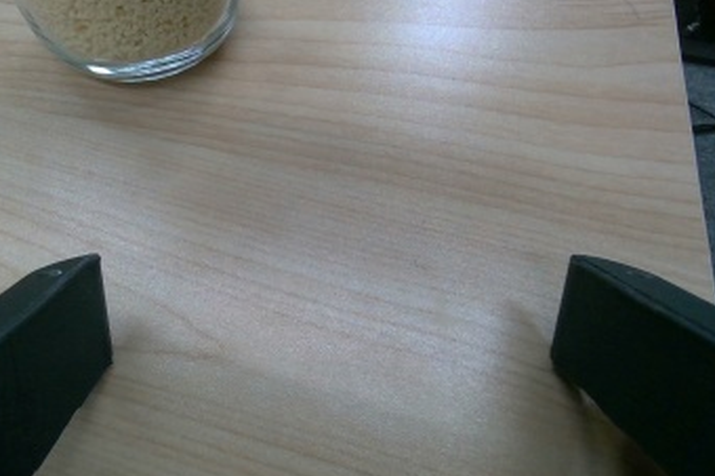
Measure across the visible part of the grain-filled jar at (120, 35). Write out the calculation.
Actual span ≈ 4.8 cm
Edge pixels: (36, 35), (228, 35)
Span in pixels = 228 - 36 = 192 px
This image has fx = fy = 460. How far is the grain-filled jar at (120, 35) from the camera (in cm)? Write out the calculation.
Distance = focal length * actual span / span in pixels = 460 * 4.8 / 192 = 11.5 cm
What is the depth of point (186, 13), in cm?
11.1
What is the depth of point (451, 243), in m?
0.107
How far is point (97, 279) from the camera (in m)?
0.079
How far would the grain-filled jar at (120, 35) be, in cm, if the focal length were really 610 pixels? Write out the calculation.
Distance = focal length * actual span / span in pixels = 610 * 4.8 / 192 = 15.2 cm
